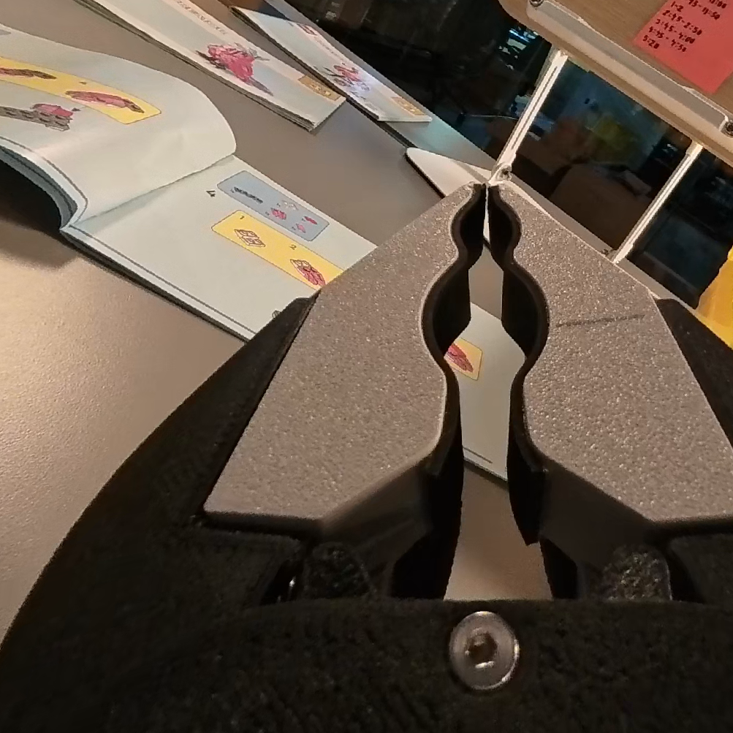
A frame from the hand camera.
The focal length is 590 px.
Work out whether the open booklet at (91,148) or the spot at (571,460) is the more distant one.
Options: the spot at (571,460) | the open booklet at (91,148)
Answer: the open booklet at (91,148)
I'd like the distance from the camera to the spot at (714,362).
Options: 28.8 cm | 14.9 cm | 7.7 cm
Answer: 7.7 cm
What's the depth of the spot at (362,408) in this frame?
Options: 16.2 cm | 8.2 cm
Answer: 8.2 cm
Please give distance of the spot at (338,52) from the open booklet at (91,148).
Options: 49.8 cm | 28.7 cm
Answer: 49.8 cm
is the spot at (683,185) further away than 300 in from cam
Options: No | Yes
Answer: No
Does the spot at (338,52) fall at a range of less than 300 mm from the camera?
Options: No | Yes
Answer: No
